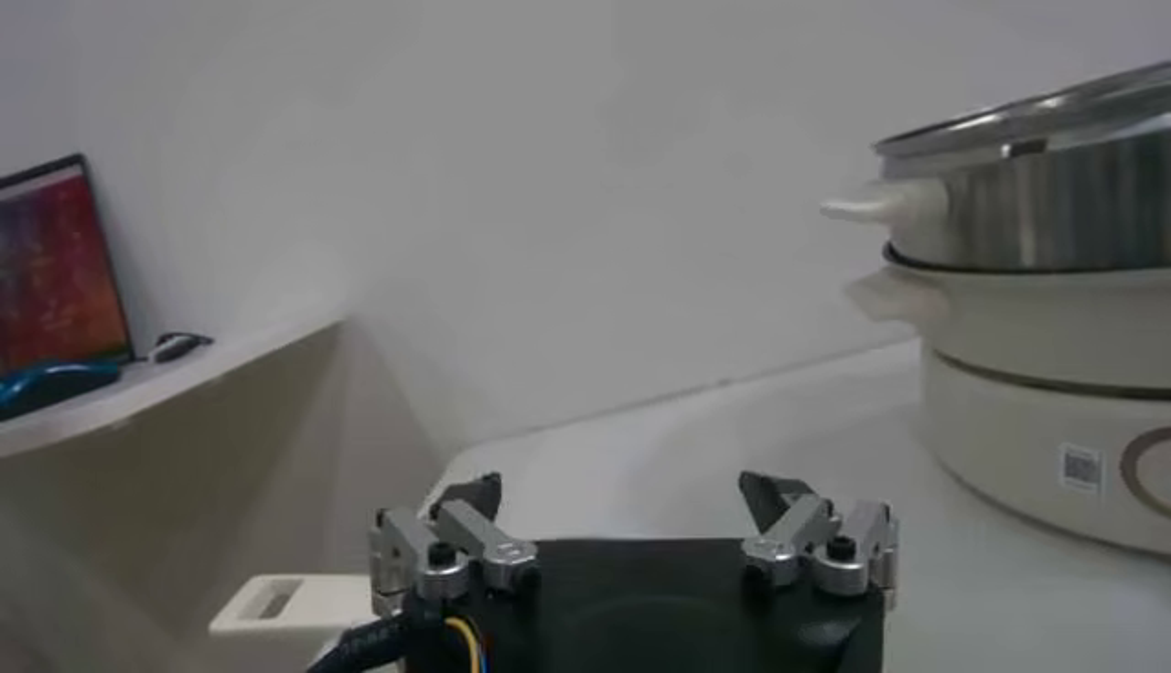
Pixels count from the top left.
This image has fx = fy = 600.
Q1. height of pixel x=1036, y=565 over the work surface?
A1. Its height is 0.0 inches.

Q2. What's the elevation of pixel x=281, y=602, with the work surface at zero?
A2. Its height is 3.7 inches.

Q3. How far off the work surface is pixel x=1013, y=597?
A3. It's 0.0 inches up.

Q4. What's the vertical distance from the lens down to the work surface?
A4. The camera is at 9.8 inches.

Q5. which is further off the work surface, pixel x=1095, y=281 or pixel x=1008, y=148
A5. Pixel x=1008, y=148 is higher.

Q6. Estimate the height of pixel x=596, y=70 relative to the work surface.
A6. It's 14.6 inches up.

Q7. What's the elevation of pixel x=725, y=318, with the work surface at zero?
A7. It's 3.0 inches up.

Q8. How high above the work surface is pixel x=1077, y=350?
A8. Its height is 4.6 inches.

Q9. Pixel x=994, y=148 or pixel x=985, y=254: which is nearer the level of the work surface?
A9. It's pixel x=985, y=254.

